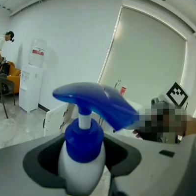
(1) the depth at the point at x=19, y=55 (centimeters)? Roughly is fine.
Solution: I'd estimate 107 cm.
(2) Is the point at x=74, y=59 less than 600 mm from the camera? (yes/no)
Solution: No.
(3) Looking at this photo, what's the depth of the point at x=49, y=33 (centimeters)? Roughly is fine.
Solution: 98 cm from the camera.
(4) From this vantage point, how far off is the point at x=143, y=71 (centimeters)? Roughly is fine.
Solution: That's 118 cm.
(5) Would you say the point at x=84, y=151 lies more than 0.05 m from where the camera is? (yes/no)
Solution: Yes.
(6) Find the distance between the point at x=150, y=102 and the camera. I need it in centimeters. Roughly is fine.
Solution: Approximately 126 cm.
